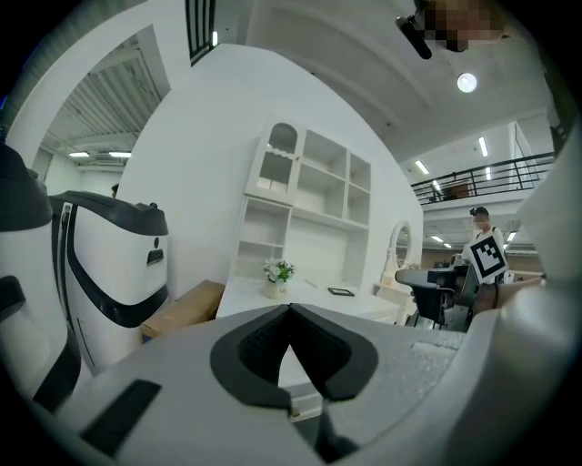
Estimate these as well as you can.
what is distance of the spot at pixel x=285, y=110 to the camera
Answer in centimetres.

It's 110.9 centimetres away.

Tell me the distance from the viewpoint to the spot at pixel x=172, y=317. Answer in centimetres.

About 36.4 centimetres from the camera.

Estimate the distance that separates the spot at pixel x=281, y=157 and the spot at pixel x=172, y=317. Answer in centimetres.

Estimated: 99.7 centimetres.

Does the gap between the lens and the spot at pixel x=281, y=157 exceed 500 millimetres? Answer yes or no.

Yes.

